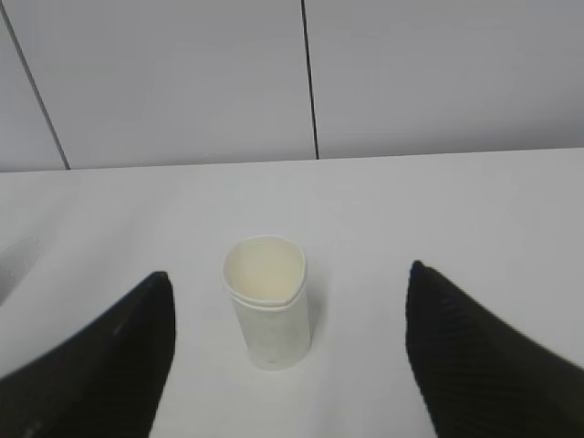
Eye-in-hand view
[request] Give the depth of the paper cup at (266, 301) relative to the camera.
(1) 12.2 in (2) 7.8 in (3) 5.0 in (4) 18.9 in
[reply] (1)
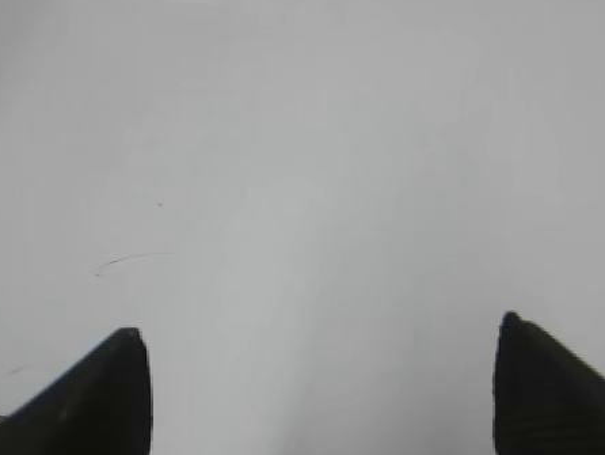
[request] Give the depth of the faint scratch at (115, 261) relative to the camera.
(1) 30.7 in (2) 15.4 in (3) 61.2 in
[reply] (2)
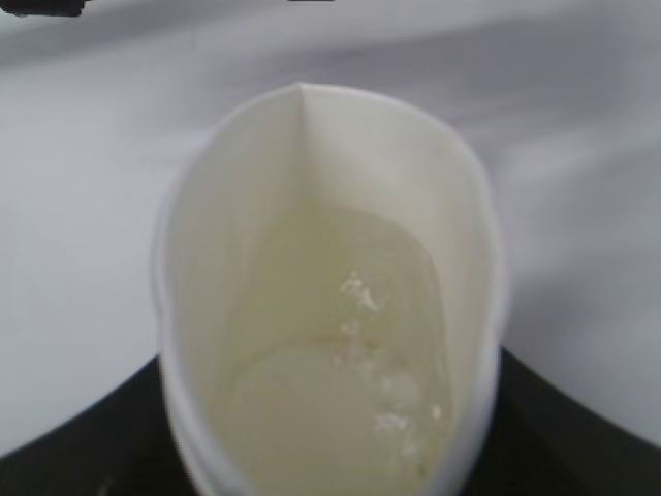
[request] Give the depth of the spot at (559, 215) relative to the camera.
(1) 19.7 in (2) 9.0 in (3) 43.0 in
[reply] (2)
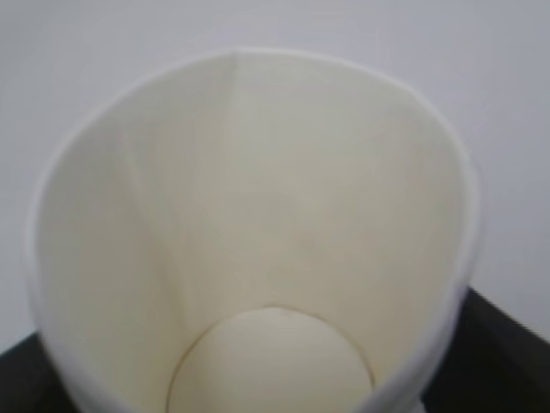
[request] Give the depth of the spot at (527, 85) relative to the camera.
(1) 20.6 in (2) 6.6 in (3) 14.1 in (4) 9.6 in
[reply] (4)
